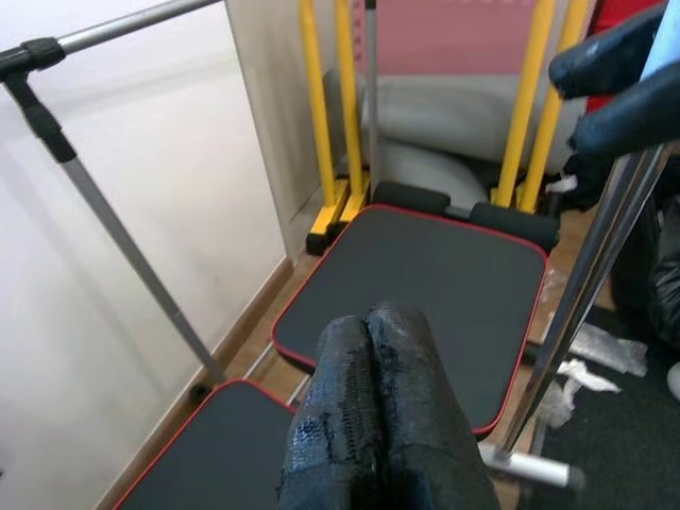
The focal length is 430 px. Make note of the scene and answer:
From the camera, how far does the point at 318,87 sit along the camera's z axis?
3.467 feet

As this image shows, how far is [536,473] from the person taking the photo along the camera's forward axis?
0.76m

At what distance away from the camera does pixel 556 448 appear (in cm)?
80.8

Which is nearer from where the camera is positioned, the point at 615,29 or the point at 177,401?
the point at 615,29

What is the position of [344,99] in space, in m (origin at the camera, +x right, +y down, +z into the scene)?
(-0.003, -0.407, 1.128)

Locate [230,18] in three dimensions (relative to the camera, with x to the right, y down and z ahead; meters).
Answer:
(-0.211, -0.428, 0.774)

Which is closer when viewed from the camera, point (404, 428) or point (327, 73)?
point (404, 428)

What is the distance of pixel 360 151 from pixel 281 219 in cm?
34.1

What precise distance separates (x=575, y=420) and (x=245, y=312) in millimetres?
736

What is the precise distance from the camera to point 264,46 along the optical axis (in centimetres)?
96.2

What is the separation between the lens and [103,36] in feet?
1.42

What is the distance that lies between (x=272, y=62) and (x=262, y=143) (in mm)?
228

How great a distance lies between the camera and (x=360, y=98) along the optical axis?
1.14 meters

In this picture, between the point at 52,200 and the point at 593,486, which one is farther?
the point at 593,486

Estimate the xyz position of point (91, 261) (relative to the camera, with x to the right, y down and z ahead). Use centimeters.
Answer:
(-36.9, 1.2, 61.7)

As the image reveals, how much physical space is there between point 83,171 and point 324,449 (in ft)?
1.64

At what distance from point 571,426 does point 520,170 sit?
0.67 m

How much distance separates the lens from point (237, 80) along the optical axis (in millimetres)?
823

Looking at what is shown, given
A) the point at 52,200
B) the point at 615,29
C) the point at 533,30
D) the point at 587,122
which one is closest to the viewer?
the point at 587,122

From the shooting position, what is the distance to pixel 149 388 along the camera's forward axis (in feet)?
2.60

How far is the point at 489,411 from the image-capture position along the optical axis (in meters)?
0.43

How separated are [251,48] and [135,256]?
516 mm

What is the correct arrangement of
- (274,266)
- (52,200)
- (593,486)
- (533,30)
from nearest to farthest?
(52,200), (593,486), (533,30), (274,266)
